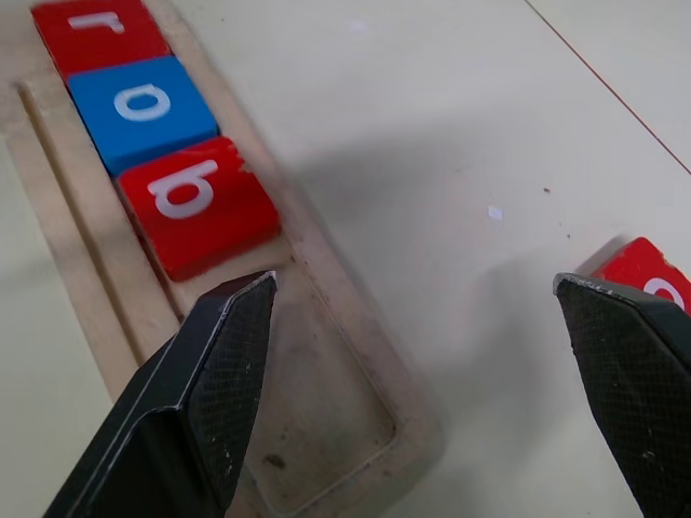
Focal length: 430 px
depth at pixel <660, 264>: 0.128 m.
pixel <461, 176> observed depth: 0.145 m.
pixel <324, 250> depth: 0.120 m.
